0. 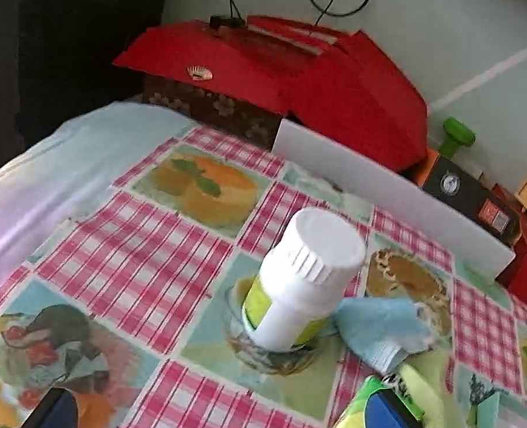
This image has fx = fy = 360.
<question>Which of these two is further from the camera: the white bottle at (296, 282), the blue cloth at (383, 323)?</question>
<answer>blue cloth</answer>
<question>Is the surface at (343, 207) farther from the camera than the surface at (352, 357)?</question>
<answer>Yes</answer>
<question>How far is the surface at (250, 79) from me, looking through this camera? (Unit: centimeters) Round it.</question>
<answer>53</answer>
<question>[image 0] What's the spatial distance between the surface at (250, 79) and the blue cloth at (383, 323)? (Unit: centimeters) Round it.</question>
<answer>41</answer>
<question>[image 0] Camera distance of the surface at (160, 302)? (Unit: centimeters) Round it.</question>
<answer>25</answer>
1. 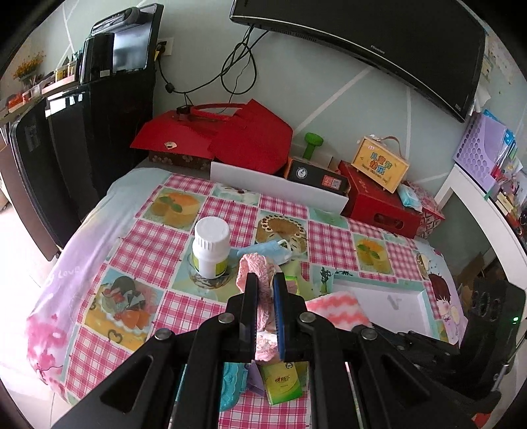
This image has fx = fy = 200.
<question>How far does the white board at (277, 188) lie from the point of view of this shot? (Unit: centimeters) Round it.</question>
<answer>55</answer>
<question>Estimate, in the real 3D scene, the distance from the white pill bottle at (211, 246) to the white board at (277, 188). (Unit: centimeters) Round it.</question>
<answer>33</answer>
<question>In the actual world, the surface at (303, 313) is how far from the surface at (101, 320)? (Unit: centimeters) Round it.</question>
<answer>32</answer>
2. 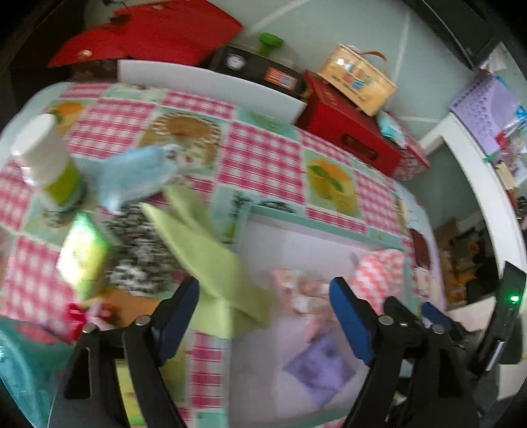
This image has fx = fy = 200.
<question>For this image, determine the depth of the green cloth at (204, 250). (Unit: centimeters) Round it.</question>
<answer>16</answer>
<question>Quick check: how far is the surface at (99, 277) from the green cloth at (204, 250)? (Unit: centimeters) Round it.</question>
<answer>9</answer>
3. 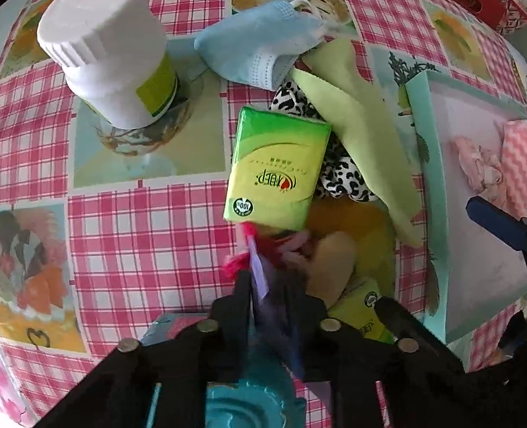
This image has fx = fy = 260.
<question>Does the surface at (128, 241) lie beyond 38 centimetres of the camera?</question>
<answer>No</answer>
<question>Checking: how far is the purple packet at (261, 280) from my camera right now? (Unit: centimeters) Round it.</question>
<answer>11</answer>
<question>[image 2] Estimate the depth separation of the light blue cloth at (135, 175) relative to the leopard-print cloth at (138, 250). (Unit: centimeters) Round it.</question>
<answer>3</answer>
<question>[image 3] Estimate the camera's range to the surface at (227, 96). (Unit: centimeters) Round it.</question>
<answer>17</answer>
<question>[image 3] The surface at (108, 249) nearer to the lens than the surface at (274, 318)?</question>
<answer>No</answer>
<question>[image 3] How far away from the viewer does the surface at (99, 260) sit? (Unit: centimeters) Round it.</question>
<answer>15</answer>
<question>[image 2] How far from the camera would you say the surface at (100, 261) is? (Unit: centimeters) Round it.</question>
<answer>11</answer>
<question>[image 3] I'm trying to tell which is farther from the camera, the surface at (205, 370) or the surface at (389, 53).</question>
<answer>surface at (389, 53)</answer>
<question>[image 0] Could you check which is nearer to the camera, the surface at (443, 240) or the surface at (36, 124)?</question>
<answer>surface at (443, 240)</answer>
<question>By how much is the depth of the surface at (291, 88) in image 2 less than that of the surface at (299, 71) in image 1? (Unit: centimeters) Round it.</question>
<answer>23</answer>
